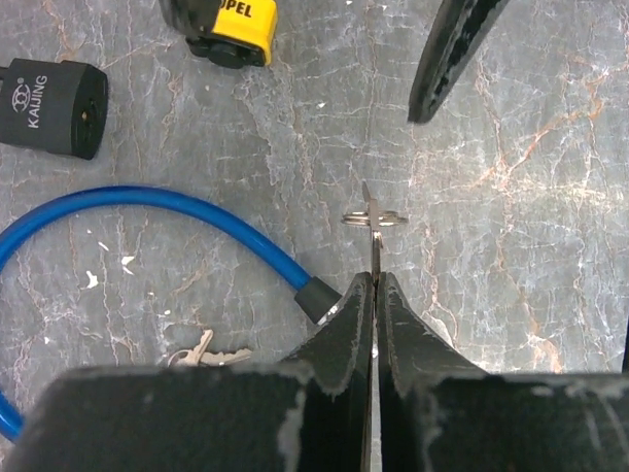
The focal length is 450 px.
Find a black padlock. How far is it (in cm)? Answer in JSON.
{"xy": [51, 113], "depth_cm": 25.8}
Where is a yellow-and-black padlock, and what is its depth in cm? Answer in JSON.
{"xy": [234, 44], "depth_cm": 26.8}
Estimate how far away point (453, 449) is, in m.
0.030
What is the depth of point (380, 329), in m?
0.097
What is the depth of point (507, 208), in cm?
29.5
